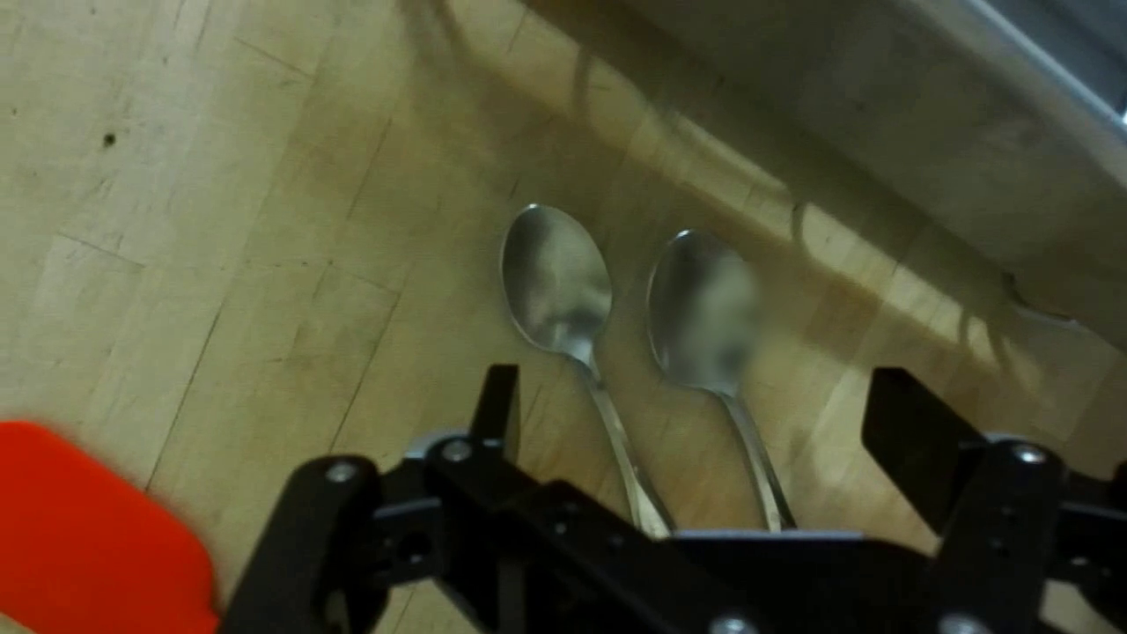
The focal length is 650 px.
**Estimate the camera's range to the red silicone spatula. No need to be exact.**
The depth is 8 inches.

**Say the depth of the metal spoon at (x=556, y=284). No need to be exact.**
Estimated at 8 inches.

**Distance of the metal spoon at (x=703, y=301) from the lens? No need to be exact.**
It's roughly 8 inches from the lens.

